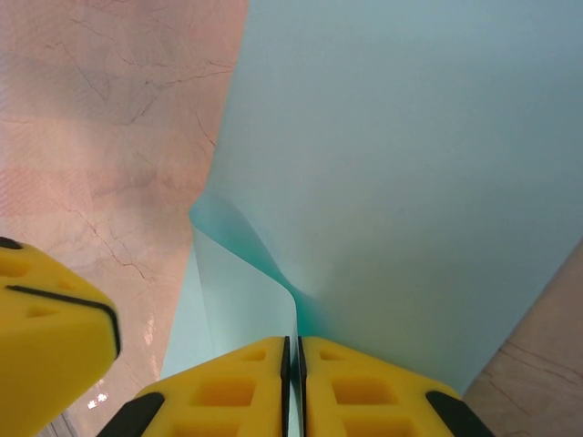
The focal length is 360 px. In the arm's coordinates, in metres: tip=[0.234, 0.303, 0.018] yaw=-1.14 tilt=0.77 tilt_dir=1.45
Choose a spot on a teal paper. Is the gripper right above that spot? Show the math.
Teal paper: pixel (395, 179)
Where the gripper would land: (313, 343)
Error right in the image ≈ 0.024 m
Error up in the image ≈ 0.045 m
Image right, in the arm's axes = (cos(yaw), sin(yaw)) = (cos(-1.14), sin(-1.14)) = (0.418, -0.909)
Image up, in the arm's axes = (-sin(yaw), cos(yaw)) = (0.909, 0.418)
Move = error right × image right + error up × image up = 0.024 × (0.418, -0.909) + 0.045 × (0.909, 0.418) = (0.051, -0.003) m
New position = tip + move = (0.234, 0.303) + (0.051, -0.003) = (0.285, 0.300) m
Distance to move = √(0.051² + (-0.003)²) = 0.051 m
Lined up (within 0.02 m)? 0.051 ≥ 0.02, so no
